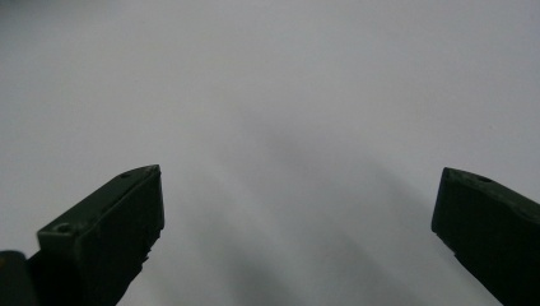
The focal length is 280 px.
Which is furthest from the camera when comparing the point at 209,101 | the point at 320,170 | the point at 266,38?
the point at 266,38

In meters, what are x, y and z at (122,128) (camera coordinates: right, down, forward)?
(-0.089, -0.015, 0.168)

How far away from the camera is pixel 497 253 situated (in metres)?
0.07

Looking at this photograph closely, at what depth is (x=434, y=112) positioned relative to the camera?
0.534 feet

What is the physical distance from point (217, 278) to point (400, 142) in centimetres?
11.7

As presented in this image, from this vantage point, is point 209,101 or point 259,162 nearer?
point 259,162

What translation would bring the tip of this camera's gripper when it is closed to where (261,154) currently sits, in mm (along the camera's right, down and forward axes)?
(-13, -5, 39)

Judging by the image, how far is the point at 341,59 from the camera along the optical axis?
193mm

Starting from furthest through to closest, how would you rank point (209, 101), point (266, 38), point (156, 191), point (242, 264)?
point (266, 38) > point (209, 101) > point (242, 264) > point (156, 191)

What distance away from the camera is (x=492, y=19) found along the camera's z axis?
0.21 meters

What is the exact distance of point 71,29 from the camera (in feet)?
0.76

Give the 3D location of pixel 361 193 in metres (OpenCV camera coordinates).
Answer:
(0.045, 0.020, 0.137)

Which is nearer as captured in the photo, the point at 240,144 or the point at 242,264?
the point at 242,264

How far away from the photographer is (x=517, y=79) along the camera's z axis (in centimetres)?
17.5

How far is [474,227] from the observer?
7.4cm

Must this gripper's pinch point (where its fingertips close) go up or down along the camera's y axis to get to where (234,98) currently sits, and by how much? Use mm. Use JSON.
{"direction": "up", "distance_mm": 41}

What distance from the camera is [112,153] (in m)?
0.16

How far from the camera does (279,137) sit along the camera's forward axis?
0.519ft

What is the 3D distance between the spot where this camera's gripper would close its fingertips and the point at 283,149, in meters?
0.04

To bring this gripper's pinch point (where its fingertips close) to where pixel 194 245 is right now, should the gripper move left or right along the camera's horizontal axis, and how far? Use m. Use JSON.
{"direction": "left", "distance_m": 0.043}

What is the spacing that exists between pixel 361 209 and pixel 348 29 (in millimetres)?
147

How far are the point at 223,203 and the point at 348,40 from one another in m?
0.15

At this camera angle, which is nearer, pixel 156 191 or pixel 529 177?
pixel 156 191

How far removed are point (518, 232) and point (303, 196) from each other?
0.08 meters

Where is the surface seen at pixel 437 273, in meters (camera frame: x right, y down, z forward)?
(0.070, 0.050, 0.114)

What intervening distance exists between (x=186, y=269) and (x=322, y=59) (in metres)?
0.16

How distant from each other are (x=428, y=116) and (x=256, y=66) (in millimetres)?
114
